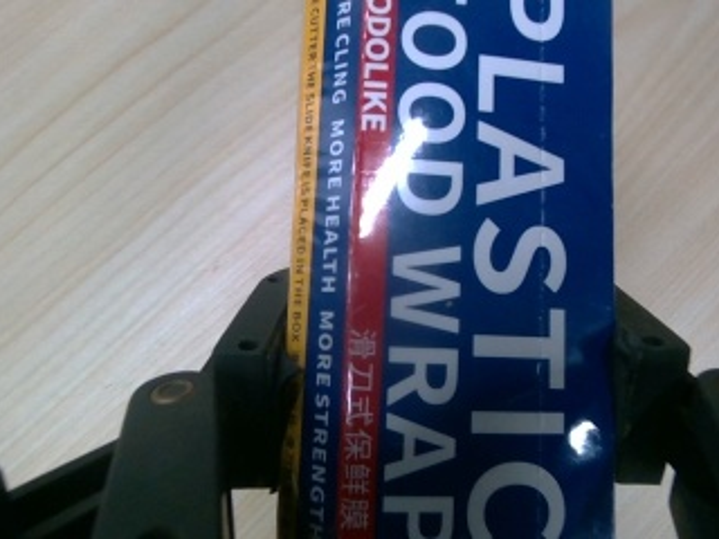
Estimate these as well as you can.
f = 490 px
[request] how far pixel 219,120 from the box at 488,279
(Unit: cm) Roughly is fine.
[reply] They're about 15cm apart.
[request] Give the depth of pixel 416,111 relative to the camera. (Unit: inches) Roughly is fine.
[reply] It's about 3in away.
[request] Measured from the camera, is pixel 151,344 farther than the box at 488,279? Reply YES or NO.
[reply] YES
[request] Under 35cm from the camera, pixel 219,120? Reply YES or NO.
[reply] YES
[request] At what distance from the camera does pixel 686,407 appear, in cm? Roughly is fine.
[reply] Looks like 7cm.
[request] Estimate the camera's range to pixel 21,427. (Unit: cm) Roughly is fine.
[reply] Maybe 18cm.
